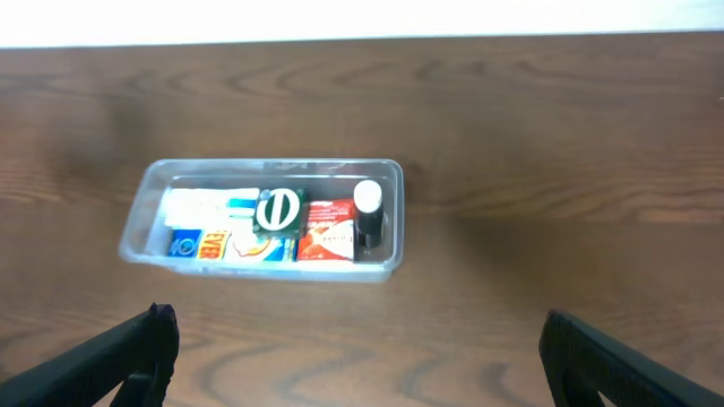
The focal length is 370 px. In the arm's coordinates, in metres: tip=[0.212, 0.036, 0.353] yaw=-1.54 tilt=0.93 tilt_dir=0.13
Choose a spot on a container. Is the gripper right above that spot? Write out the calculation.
Container: at (328, 176)
Spot straight below the gripper: (398, 385)
Offset right in the image ~ -0.078 m
Offset up in the image ~ 0.237 m
Image right, in the arm's axes = (cos(yaw), sin(yaw)) = (cos(-1.54), sin(-1.54)) = (0.031, -1.000)
Image up, in the arm's axes = (-sin(yaw), cos(yaw)) = (1.000, 0.031)
Move = offset right * image right + offset up * image up = -0.078 * (0.031, -1.000) + 0.237 * (1.000, 0.031) = (0.235, 0.085) m
Target = tip + move = (0.212, 0.036) + (0.235, 0.085) = (0.447, 0.121) m
Length of the move = sqrt(0.235**2 + 0.085**2) = 0.250 m
Lined up (within 0.02 m)? 0.250 >= 0.02, so no
